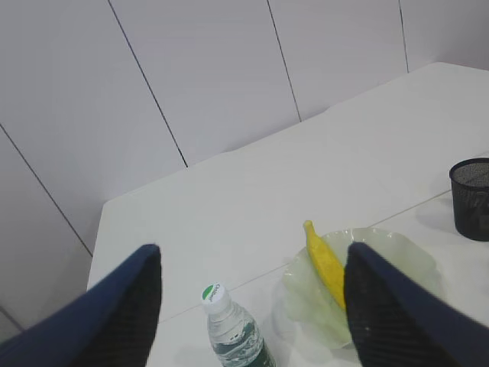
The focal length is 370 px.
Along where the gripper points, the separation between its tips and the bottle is 23cm.
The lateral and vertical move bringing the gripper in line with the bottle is 1cm left and 26cm down.
